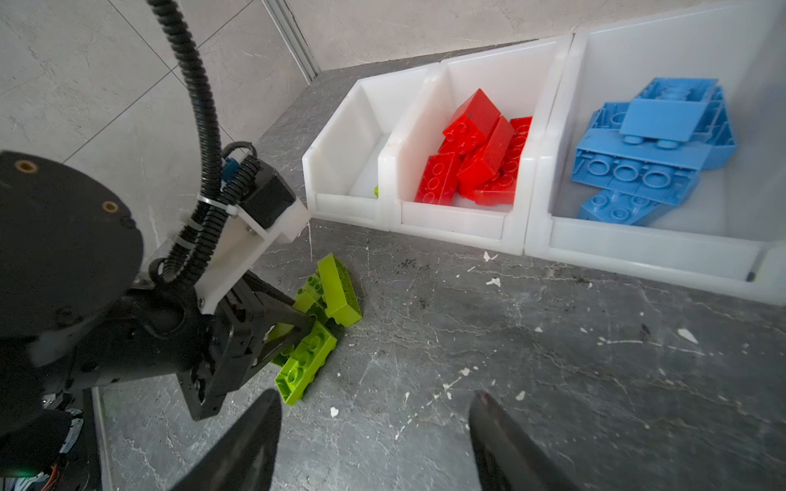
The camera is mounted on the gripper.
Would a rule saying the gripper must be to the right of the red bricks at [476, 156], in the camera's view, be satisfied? no
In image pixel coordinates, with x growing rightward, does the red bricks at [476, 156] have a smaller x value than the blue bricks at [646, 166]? yes
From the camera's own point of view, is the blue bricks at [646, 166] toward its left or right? right
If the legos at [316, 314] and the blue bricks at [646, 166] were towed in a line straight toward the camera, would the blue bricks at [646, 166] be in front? yes
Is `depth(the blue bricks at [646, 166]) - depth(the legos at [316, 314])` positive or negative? negative
